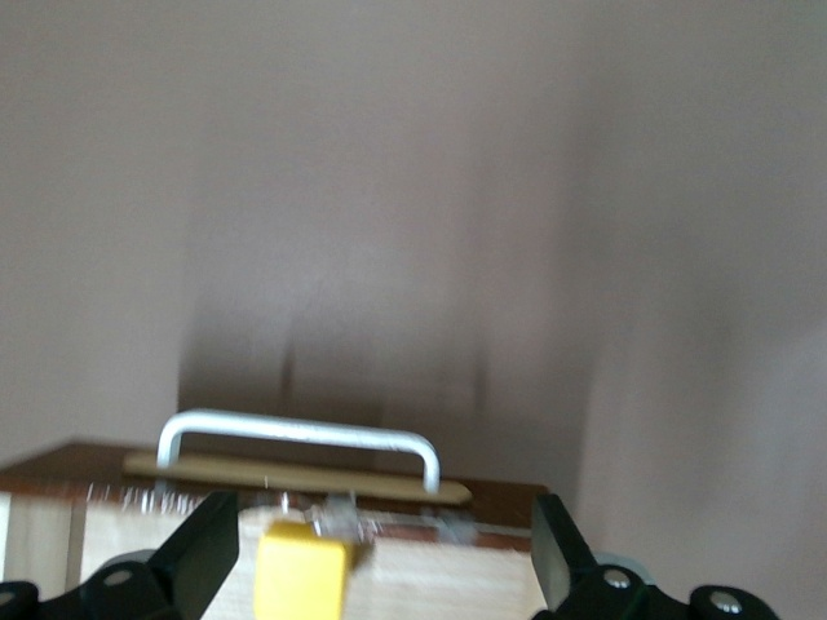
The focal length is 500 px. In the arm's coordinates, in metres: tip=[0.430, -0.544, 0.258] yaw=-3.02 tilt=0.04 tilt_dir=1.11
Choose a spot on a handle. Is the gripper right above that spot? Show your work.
Handle: at (197, 420)
Where the gripper would land: (412, 349)
Offset right in the picture ≈ -0.128 m
Offset up in the picture ≈ -0.018 m
Picture right, in the arm's axes = (cos(yaw), sin(yaw)) = (cos(-3.02), sin(-3.02)) = (-0.993, -0.121)
Picture up, in the arm's axes = (-sin(yaw), cos(yaw)) = (0.121, -0.993)
Move = offset right * picture right + offset up * picture up = -0.128 * (-0.993, -0.121) + (-0.018) * (0.121, -0.993) = (0.125, 0.033) m
Target = tip + move = (0.430, -0.544) + (0.125, 0.033) = (0.555, -0.511) m
Length of the move = sqrt(0.125^2 + 0.033^2) = 0.129 m
Lined up (within 0.02 m)? 0.129 >= 0.02, so no
